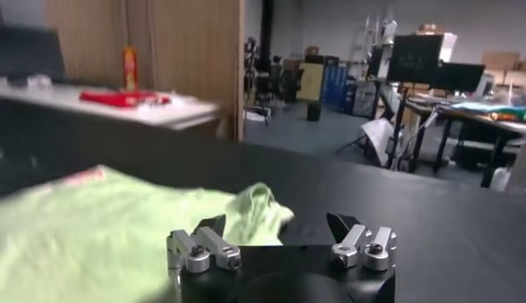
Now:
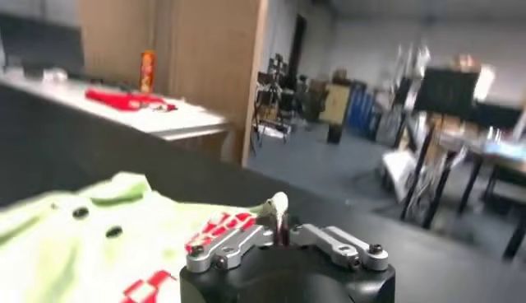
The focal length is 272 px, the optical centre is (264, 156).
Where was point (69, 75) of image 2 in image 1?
[53, 80]
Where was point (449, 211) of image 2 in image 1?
[427, 167]
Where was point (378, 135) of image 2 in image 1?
[355, 107]
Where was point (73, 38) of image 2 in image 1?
[47, 42]
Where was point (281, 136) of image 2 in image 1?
[262, 119]
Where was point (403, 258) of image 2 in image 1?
[395, 191]
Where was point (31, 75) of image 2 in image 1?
[15, 84]
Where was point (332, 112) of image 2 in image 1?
[308, 90]
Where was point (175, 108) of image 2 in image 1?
[169, 100]
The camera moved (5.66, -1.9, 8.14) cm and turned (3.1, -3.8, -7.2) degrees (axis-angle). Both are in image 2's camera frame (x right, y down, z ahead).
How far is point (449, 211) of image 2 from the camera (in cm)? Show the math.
Match in image 1: (427, 167)
Lens distortion: small
With the camera's turn undone = (427, 167) rotated by (-3.1, 3.8, 7.2) degrees = (450, 205)
Shift in y = 205 - 211 = -6 px, too small to triangulate
Estimated depth ≈ 273.7 cm
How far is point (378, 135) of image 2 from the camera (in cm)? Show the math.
Match in image 1: (355, 107)
Lens distortion: small
With the camera's turn undone = (355, 107) rotated by (-3.1, 3.8, 7.2) degrees = (379, 134)
Shift in x = 379 - 378 = 1 px, too small to triangulate
Estimated depth ≈ 584.8 cm
